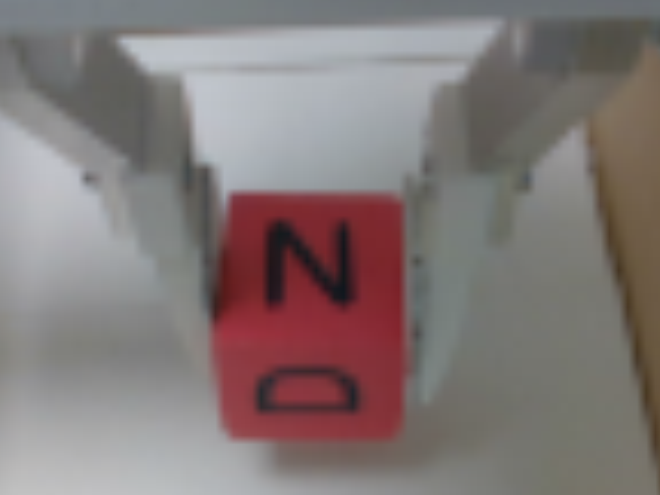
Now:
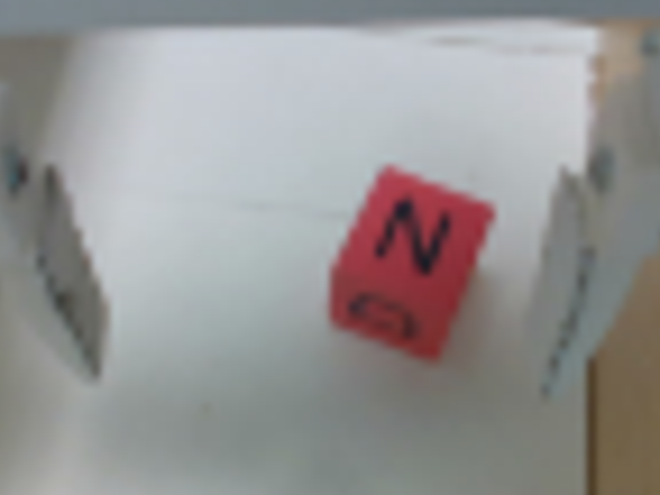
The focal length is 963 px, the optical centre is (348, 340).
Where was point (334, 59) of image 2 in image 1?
[261, 103]
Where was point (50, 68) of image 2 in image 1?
out of view
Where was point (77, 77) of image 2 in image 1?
out of view
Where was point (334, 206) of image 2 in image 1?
hidden
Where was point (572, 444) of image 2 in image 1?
out of view
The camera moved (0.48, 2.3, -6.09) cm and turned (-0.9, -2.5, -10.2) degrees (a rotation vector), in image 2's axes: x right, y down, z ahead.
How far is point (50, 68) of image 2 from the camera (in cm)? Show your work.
In image 1: out of view, so can't triangulate
Estimated depth ≈ 31.6 cm
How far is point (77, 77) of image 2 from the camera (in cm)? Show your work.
In image 1: out of view, so can't triangulate
Estimated depth ≈ 31.5 cm
